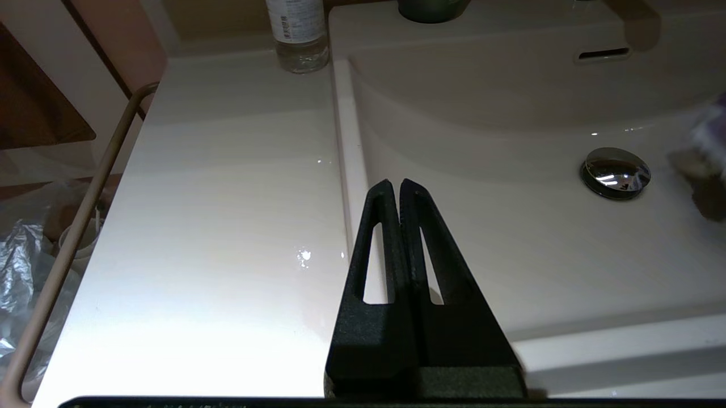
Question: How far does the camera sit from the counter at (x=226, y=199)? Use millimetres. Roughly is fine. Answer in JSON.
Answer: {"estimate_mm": 343}

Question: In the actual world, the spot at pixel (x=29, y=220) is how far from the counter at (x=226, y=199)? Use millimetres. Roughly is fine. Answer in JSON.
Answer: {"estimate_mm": 437}

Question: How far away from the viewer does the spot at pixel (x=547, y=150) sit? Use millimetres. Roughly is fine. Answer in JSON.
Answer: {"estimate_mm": 449}

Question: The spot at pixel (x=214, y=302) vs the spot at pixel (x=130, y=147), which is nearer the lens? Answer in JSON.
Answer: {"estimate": "spot at pixel (x=214, y=302)"}

